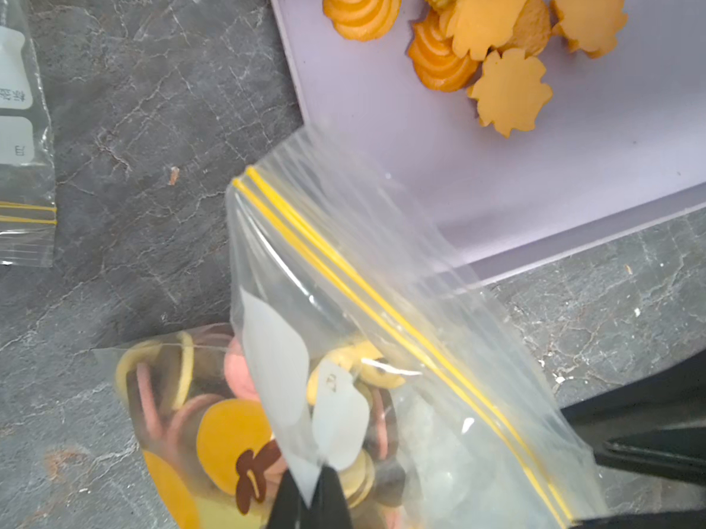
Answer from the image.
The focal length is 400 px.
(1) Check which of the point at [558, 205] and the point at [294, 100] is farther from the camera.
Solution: point at [558, 205]
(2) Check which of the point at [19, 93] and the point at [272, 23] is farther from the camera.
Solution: point at [272, 23]
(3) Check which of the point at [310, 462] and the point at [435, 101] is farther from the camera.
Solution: point at [435, 101]
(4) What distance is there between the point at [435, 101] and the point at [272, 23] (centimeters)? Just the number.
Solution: 9.4
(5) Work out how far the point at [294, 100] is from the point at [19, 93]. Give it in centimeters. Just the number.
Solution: 12.1
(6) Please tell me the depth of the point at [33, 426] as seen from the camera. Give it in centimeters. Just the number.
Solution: 16.9
